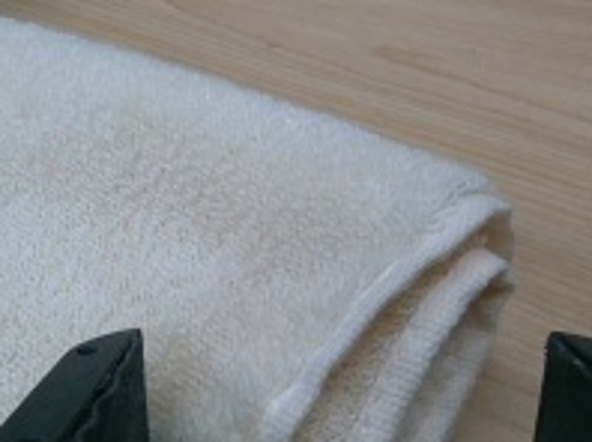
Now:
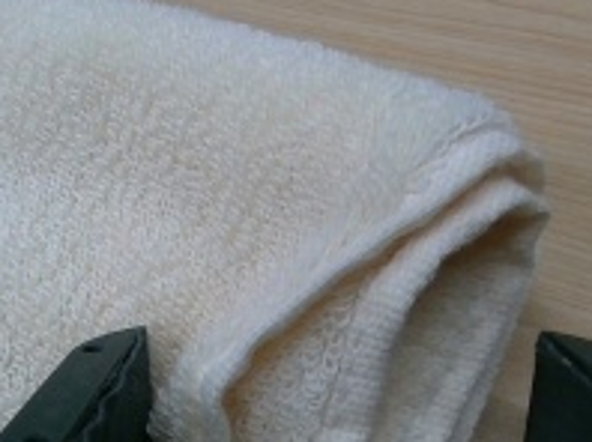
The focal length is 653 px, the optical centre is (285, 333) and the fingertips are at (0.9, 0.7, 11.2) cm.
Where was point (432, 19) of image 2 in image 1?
[420, 87]
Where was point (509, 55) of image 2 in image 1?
[483, 131]
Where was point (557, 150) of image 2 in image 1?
[518, 223]
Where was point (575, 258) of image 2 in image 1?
[525, 320]
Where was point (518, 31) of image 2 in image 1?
[491, 111]
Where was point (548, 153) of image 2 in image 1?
[513, 224]
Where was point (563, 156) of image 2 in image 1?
[522, 229]
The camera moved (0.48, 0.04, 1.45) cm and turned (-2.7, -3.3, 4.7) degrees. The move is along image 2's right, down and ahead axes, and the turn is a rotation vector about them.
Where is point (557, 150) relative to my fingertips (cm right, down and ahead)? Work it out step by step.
In image 1: (518, 223)
Lens distortion: small, but there's too little parallax to triangulate reliably
Estimated depth ~ 14.1 cm
Right of the camera = (x - centre x) * depth / focal length = (557 - 285) * 14.1 / 653 = 5.9 cm
Down from the camera = (y - centre y) * depth / focal length = (150 - 333) * 14.1 / 653 = -4.0 cm
From the fingertips = (right, down, depth) - fingertips = (5.9, -4.0, 14.1) - (0.9, 0.7, 11.2) = (5.0, -4.7, 2.9) cm
Between the fingers? no
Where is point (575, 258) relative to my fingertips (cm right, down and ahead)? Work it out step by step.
In image 1: (525, 320)
Lens distortion: small
Without the rotation = (525, 320) rotated by (2.7, 3.3, -4.7) degrees = (566, 267)
Disparity in x = 566 - 575 = -9 px, too small to triangulate
Estimated depth ~ 12.7 cm
Right of the camera = (x - centre x) * depth / focal length = (575 - 285) * 12.7 / 653 = 5.6 cm
Down from the camera = (y - centre y) * depth / focal length = (258 - 333) * 12.7 / 653 = -1.5 cm
From the fingertips = (right, down, depth) - fingertips = (5.6, -1.5, 12.7) - (0.9, 0.7, 11.2) = (4.7, -2.2, 1.5) cm
Between the fingers? no
